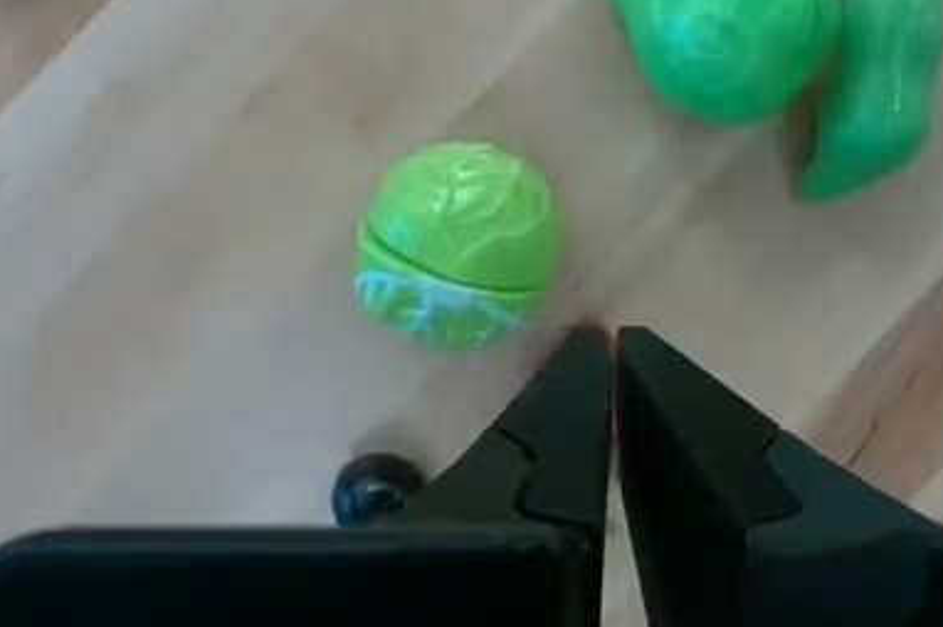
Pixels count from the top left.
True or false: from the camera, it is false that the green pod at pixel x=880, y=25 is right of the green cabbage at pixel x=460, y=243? false
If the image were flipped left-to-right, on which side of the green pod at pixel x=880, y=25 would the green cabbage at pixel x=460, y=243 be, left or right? right
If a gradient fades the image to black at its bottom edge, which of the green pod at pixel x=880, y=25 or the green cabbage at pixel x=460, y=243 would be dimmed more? the green cabbage
